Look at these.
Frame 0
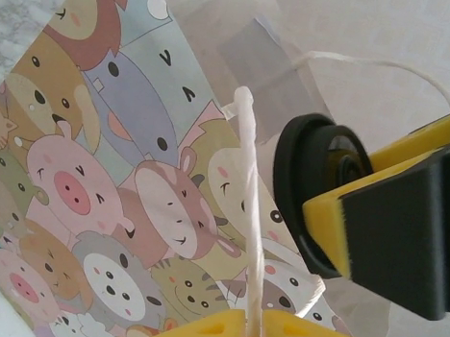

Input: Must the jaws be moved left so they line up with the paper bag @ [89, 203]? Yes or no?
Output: Yes
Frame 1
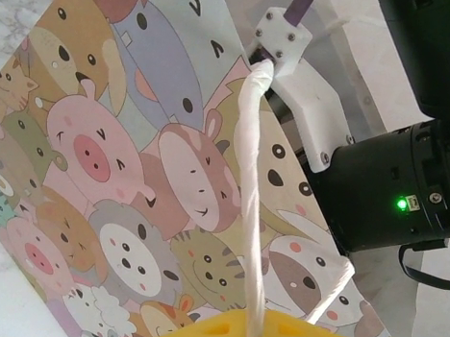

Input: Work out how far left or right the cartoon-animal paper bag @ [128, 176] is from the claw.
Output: That's 6.6 cm left.
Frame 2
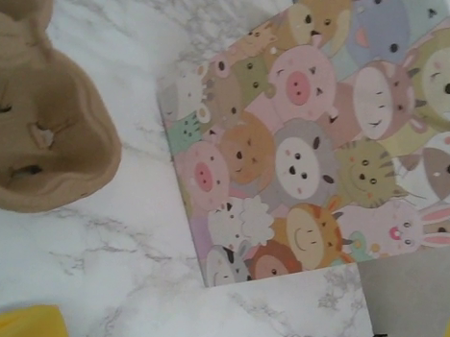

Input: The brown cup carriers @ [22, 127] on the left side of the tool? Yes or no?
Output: Yes
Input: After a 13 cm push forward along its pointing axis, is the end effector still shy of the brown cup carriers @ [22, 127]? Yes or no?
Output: Yes
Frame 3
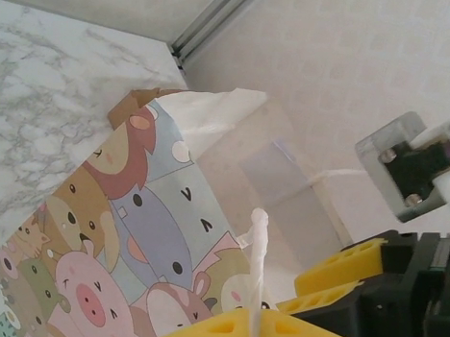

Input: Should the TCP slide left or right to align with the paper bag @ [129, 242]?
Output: Left, as far as I can tell.
